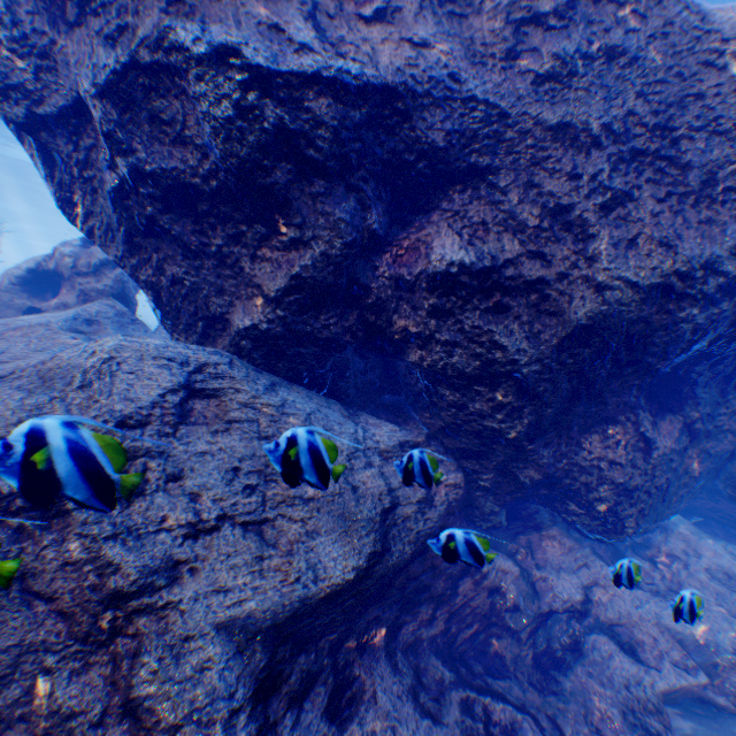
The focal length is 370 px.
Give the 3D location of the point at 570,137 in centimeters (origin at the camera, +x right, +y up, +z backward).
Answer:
(178, 202, -322)

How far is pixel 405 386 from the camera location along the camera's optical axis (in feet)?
15.5

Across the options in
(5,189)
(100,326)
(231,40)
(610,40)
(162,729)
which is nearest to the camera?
(162,729)

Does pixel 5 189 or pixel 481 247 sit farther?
pixel 5 189

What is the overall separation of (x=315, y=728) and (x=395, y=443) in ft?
7.98

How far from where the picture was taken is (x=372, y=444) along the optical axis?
3.99 m

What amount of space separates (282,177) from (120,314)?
155 inches

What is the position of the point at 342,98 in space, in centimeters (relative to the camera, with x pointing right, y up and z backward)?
(-20, 213, -291)

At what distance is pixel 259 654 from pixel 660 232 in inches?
184

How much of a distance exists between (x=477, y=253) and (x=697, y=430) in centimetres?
403

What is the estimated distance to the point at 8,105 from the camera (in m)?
3.14

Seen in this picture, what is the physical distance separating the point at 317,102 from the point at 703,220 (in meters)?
3.35

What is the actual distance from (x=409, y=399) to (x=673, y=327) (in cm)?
277

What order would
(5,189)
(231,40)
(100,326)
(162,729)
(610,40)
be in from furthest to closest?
(5,189), (100,326), (610,40), (231,40), (162,729)

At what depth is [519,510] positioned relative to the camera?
18.2 feet

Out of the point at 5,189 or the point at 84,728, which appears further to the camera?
the point at 5,189

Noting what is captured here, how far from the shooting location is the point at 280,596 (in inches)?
110

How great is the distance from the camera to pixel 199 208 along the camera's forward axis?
330cm

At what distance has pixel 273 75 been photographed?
2.77 meters

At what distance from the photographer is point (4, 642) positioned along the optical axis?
8.43 feet

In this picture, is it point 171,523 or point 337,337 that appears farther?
point 337,337

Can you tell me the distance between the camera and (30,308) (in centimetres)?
612

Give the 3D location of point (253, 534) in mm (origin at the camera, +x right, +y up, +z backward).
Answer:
(-929, -1349, -2988)
